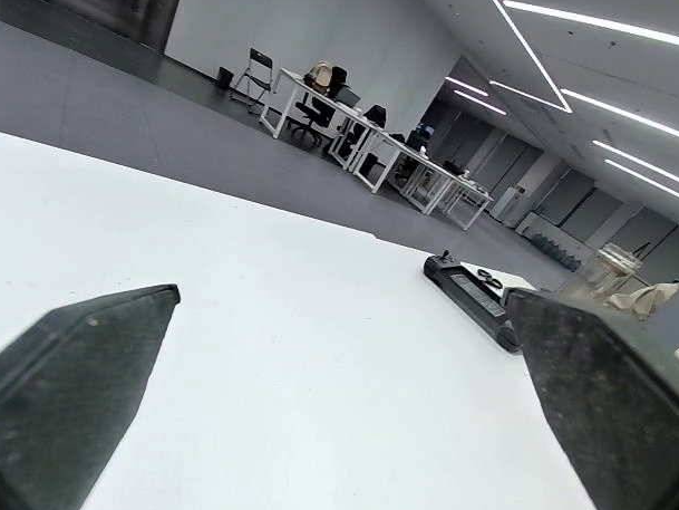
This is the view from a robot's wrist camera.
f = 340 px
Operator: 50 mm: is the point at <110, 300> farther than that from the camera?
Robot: yes
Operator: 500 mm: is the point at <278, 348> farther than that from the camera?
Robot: no
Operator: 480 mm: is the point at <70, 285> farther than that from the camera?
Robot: no
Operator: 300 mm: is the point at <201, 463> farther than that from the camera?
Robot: no
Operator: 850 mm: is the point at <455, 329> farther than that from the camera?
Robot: no
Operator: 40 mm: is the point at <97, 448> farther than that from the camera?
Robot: yes
